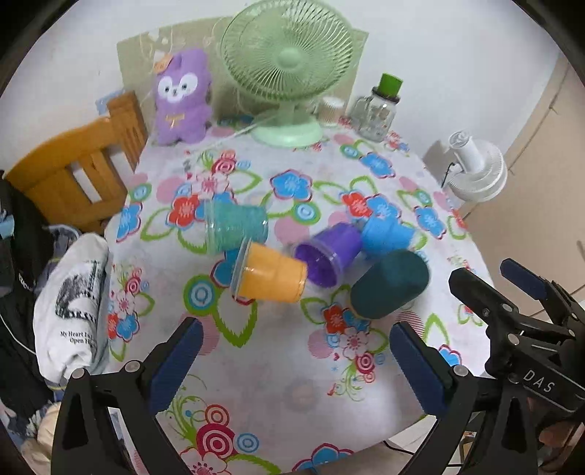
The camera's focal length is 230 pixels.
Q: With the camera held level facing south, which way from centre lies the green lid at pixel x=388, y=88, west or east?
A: west
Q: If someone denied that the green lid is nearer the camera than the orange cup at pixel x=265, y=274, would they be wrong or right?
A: right
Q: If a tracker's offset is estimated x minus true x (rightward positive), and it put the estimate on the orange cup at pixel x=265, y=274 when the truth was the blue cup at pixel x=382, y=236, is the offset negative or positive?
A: negative
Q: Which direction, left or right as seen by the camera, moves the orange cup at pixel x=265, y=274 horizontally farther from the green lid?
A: left
